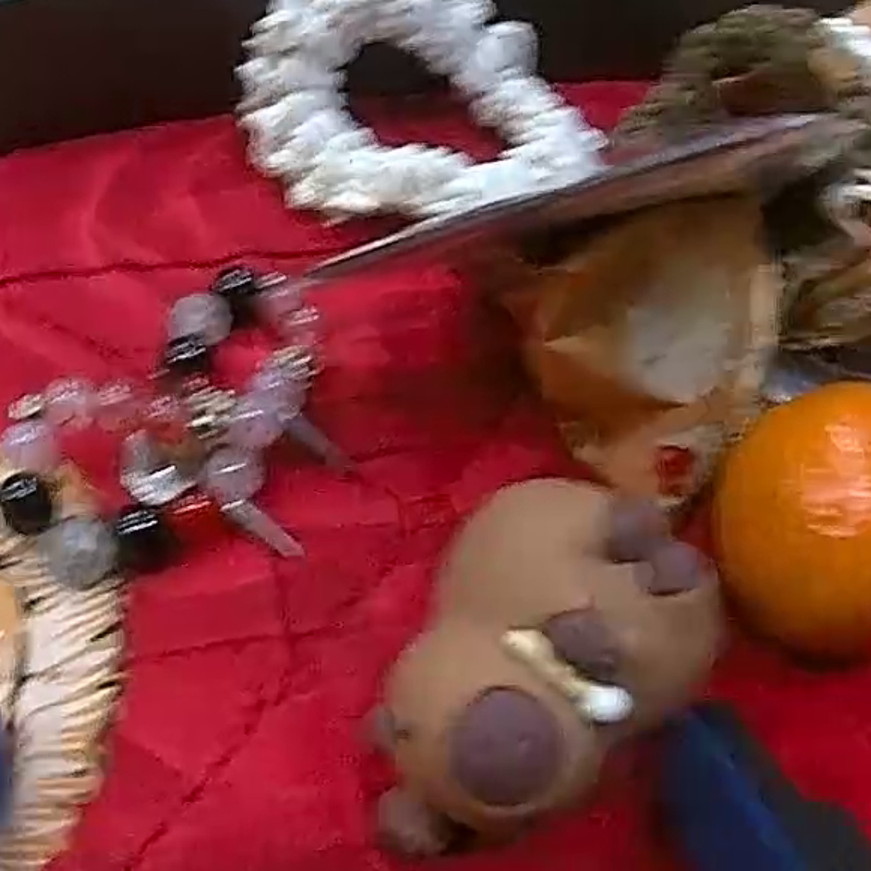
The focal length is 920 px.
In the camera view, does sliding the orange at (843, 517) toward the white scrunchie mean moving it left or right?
left
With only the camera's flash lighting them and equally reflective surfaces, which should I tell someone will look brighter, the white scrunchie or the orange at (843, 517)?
the orange
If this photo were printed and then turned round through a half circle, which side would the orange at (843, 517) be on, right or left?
left
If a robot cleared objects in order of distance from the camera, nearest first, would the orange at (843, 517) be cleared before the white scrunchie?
yes
